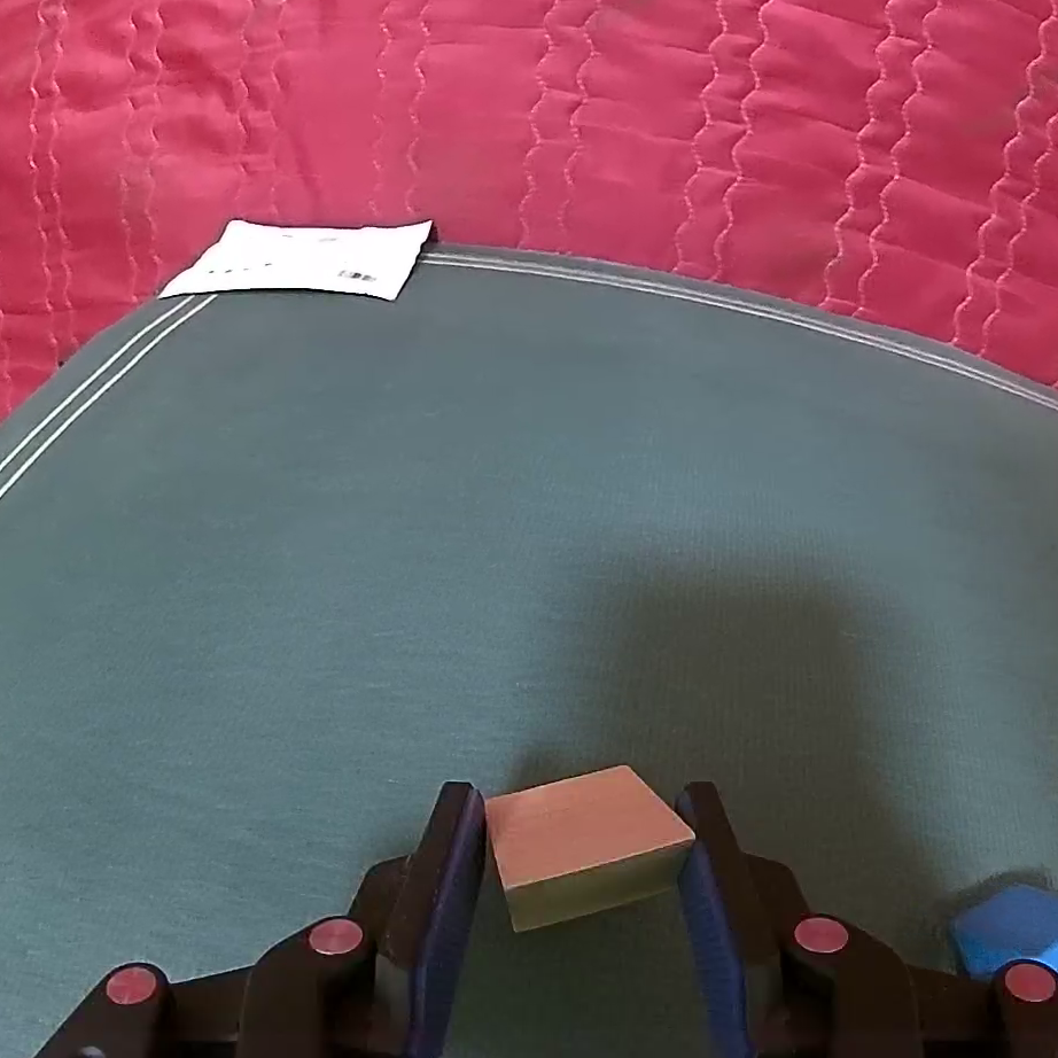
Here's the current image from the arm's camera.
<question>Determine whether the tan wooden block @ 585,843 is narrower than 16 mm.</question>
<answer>nope</answer>
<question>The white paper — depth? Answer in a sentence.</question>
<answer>The estimated depth of the white paper from the camera is 352 mm.</answer>
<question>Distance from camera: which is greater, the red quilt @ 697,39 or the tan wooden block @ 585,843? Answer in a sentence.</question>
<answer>Of the red quilt and the tan wooden block @ 585,843, the one sitting further away is the red quilt.</answer>
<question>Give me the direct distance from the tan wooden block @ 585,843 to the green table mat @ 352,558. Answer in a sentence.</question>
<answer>A straight line from the tan wooden block @ 585,843 to the green table mat would be 129 mm long.</answer>
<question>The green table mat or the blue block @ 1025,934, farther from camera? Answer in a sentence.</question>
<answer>Comparing the blue block @ 1025,934 and the green table mat, the more distant object is the green table mat.</answer>
